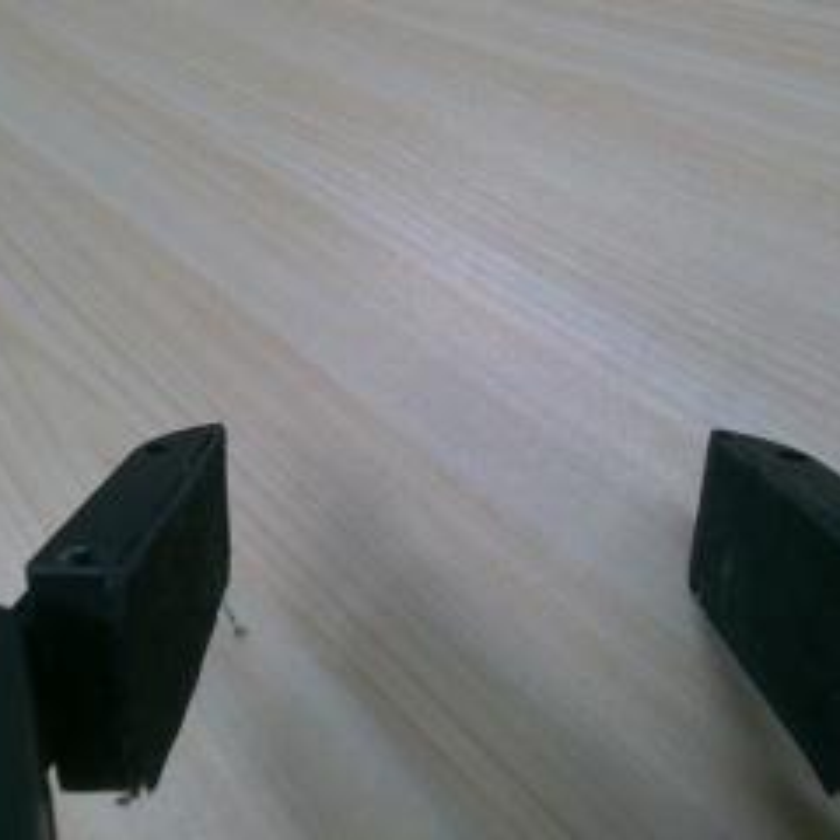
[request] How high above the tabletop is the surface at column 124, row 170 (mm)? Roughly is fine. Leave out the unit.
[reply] 0
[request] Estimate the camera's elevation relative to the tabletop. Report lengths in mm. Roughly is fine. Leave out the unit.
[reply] 113
